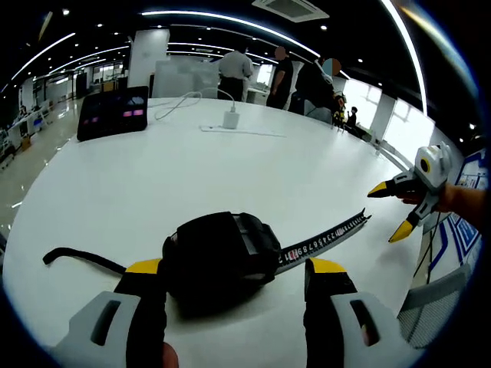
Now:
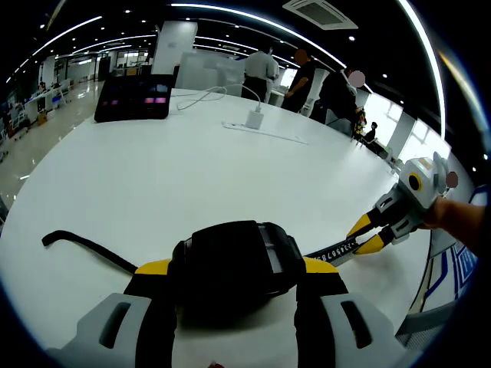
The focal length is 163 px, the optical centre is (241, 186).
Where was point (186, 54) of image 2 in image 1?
[160, 62]
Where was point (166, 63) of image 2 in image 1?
[142, 73]
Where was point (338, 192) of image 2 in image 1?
[320, 179]
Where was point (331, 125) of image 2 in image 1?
[309, 115]
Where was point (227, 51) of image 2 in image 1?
[201, 54]
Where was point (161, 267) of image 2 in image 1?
[150, 266]
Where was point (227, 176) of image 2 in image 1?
[208, 178]
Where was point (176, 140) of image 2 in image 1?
[156, 149]
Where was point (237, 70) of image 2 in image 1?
[212, 72]
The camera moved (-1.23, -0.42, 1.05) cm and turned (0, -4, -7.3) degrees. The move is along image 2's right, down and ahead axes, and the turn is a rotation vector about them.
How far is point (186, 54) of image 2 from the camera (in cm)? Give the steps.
Match in image 1: (160, 62)
Lens distortion: too large to triangulate
Estimated depth ≈ 71.4 cm
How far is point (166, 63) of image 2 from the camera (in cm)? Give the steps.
Match in image 1: (142, 73)
Lens distortion: too large to triangulate
Estimated depth ≈ 264.7 cm
